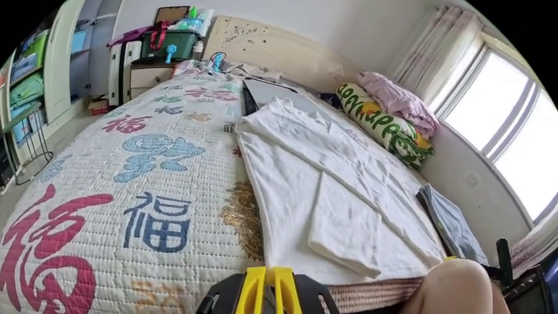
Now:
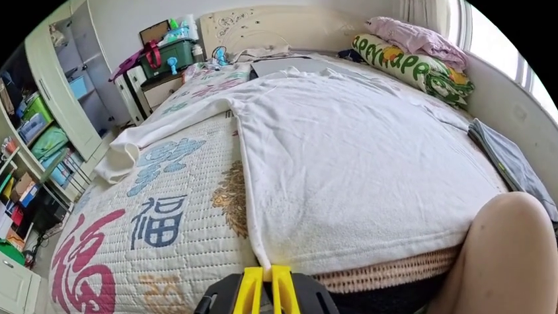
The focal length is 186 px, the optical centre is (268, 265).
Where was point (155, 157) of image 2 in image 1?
[148, 147]
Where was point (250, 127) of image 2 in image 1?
[254, 149]
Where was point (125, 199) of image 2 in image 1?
[112, 183]
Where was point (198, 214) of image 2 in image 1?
[209, 227]
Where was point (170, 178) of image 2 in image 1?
[169, 177]
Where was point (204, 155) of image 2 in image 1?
[206, 164]
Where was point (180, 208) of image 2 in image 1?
[186, 215]
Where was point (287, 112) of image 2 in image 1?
[286, 148]
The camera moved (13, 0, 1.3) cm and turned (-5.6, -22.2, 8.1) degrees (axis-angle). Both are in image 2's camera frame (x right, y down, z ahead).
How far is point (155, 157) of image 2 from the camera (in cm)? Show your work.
Same point in image 1: (148, 147)
Lens distortion: too large to triangulate
Depth by eye: about 44.1 cm
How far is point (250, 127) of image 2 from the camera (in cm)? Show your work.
Same point in image 1: (254, 149)
Lens distortion: too large to triangulate
Depth by eye: about 40.5 cm
